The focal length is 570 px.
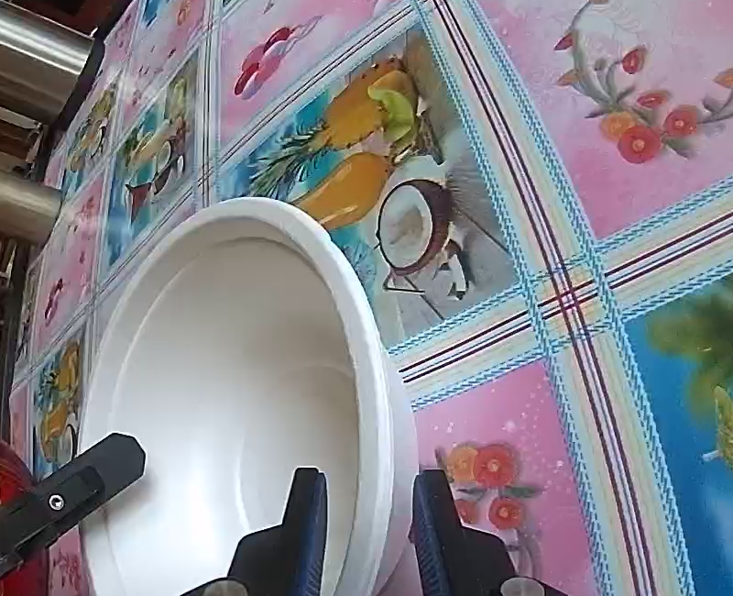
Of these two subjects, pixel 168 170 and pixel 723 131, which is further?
pixel 168 170

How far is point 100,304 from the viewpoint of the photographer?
0.35 meters

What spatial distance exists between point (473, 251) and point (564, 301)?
0.03 m

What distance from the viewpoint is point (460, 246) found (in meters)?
0.17

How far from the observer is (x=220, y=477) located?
180mm

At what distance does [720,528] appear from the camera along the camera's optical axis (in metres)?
0.10

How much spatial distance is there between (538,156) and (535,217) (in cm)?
2.0

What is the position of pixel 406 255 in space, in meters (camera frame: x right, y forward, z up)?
(0.013, 0.179, 0.014)

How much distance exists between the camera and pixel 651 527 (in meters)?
0.11

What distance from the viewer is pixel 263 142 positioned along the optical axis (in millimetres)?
255

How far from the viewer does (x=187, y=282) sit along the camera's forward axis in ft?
0.57

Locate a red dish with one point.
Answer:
[8, 487]

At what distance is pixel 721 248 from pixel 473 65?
0.347 ft

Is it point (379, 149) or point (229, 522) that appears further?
point (379, 149)

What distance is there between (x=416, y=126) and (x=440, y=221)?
0.135 ft

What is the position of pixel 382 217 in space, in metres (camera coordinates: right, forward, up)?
(0.005, 0.191, 0.027)

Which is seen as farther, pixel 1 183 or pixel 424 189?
pixel 1 183

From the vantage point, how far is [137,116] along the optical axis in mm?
406
